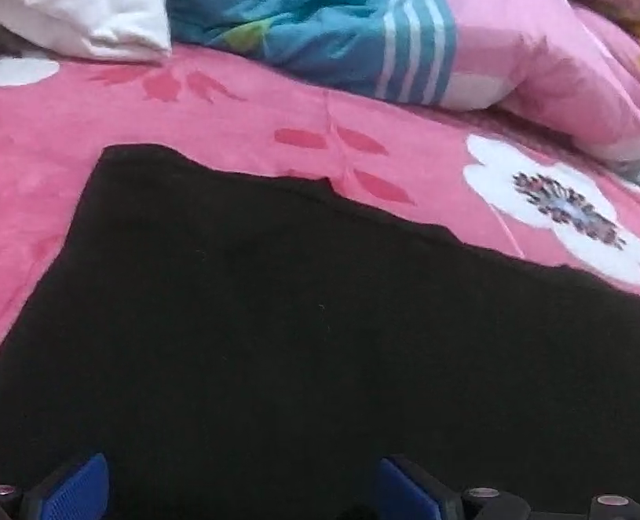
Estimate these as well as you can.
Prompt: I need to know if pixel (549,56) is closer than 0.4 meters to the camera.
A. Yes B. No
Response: B.

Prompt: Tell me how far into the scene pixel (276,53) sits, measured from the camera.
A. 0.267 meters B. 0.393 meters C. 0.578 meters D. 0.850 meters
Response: C.

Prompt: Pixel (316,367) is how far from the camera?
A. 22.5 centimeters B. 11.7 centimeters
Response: A.

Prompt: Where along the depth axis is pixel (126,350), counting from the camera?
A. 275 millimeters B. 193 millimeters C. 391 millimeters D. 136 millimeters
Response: B.

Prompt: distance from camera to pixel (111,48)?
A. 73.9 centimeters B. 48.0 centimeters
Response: B.

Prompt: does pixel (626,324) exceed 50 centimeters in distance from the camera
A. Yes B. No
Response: B.

